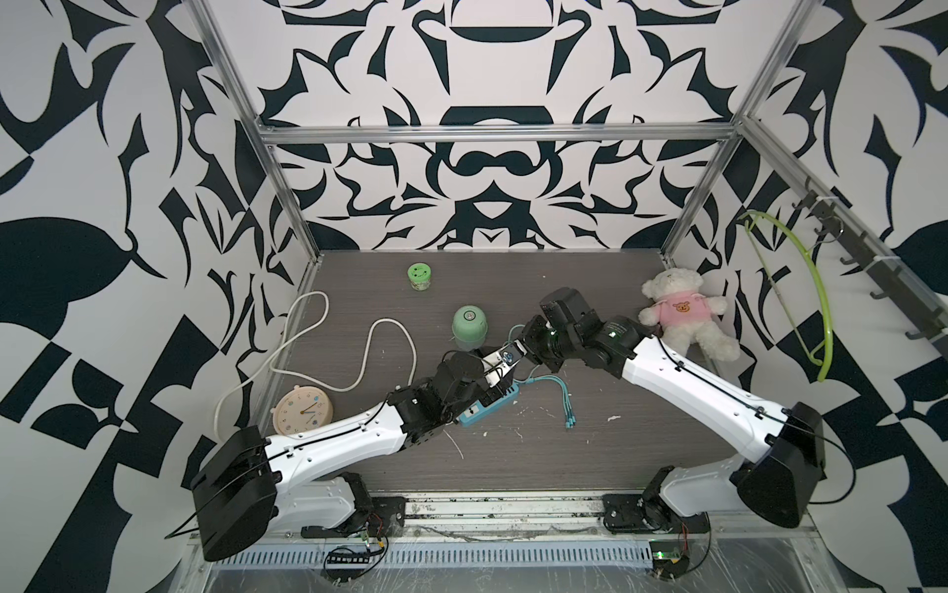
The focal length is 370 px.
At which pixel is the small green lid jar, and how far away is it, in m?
(418, 273), 1.098 m
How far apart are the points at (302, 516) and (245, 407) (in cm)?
50.7
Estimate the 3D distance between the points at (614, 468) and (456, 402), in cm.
46.2
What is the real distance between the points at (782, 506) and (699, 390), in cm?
14.3
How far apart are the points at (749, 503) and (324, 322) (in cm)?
95.8
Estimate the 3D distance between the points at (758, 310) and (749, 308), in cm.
2.5
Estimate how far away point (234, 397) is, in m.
0.866
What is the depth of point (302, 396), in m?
0.886
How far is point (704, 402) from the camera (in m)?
0.459
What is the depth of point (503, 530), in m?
0.744
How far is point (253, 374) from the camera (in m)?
0.924
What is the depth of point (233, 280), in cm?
86.5
